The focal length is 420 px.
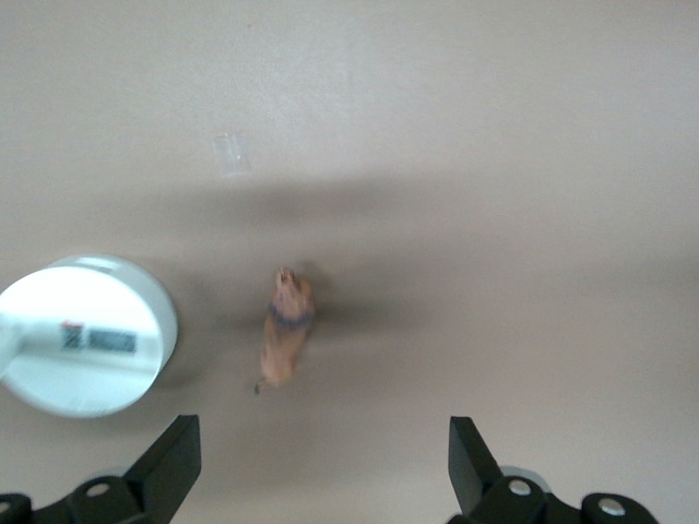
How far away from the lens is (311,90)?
304 millimetres

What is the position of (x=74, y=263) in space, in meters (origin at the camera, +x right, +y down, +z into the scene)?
(-0.200, -0.002, 0.302)

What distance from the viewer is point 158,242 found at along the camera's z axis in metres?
0.325

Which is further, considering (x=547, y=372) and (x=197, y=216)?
(x=547, y=372)

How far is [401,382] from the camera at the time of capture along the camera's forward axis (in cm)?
38.1

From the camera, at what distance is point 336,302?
1.158 ft

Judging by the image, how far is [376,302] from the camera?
356 millimetres

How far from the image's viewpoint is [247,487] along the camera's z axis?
397mm

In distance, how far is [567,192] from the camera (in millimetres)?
345

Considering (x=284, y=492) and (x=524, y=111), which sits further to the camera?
(x=284, y=492)

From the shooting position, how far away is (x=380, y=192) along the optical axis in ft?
1.083

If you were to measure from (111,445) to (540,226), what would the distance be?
0.416m

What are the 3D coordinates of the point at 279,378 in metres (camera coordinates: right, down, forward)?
(-0.056, 0.085, 0.321)

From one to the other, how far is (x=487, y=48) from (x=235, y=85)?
0.606ft

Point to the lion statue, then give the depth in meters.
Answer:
(286, 329), 0.284 meters

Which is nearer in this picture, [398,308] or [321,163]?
[321,163]

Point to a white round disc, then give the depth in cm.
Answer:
(86, 335), 30.6 cm

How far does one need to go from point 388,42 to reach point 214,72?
12.4cm

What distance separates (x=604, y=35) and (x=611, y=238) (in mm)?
160
